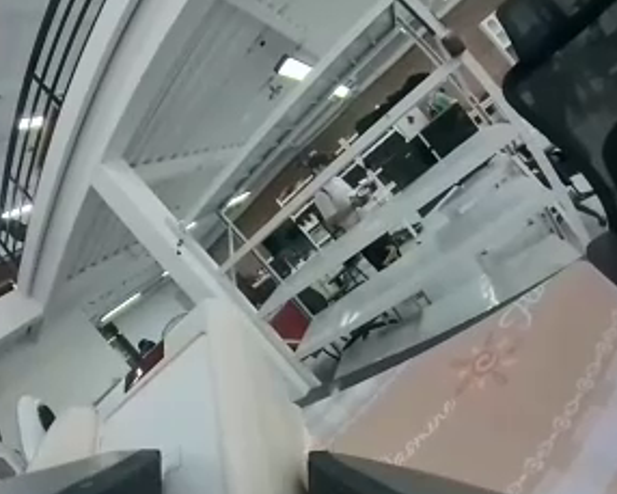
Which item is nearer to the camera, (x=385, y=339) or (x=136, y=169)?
(x=385, y=339)

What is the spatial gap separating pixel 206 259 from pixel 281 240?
541.2 cm

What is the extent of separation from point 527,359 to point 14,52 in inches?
260.39

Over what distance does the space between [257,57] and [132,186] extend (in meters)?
1.937

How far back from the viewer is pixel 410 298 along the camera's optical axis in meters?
2.881

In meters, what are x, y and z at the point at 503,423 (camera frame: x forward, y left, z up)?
(0.317, -0.226, -0.186)

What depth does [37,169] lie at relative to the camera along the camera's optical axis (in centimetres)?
271.5

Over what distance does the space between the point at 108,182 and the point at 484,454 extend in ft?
8.517

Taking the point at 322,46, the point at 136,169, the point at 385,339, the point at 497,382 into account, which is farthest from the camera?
the point at 322,46

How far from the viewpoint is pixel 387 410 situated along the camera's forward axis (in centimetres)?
47.9

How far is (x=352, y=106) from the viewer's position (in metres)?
6.070

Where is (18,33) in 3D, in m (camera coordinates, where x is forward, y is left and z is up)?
(3.350, 4.125, 3.517)

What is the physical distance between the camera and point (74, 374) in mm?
3850

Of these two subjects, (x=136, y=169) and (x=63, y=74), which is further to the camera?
(x=136, y=169)

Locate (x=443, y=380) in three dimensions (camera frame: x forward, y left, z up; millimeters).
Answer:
(456, -206, -191)

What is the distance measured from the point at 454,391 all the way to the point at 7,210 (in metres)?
5.035

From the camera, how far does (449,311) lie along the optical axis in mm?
2399

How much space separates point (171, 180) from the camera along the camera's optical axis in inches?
152.88

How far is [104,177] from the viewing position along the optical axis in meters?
2.143

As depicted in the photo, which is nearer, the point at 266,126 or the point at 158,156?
the point at 266,126

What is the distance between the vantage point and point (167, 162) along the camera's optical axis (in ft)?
11.627

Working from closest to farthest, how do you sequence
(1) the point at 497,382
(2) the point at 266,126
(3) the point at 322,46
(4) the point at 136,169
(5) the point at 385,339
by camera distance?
(1) the point at 497,382 → (2) the point at 266,126 → (5) the point at 385,339 → (4) the point at 136,169 → (3) the point at 322,46

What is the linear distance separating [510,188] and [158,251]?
2.421 metres
